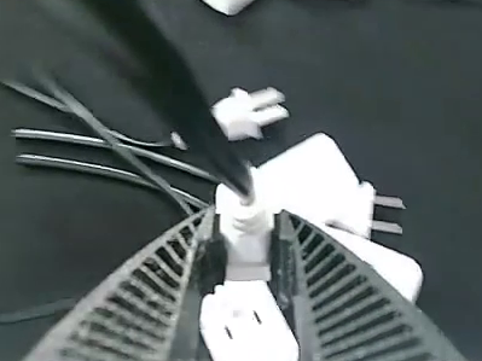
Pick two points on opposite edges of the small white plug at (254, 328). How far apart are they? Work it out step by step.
Real size ≈ 2.9 cm
Opposite edges: (209, 353), (282, 314)
Apparent size = sqrt((282 - 209)^2 + (353 - 314)^2) = 83 px
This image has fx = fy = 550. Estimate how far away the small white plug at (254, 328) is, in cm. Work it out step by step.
Distance from the camera = focal length * real size / apparent size = 550 * 2.9 / 83 = 19.2 cm
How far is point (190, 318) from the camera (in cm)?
9.9
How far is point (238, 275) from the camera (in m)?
0.126
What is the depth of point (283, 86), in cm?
27.0
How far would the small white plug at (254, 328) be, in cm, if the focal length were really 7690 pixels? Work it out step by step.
Distance from the camera = focal length * real size / apparent size = 7690 * 2.9 / 83 = 268.7 cm
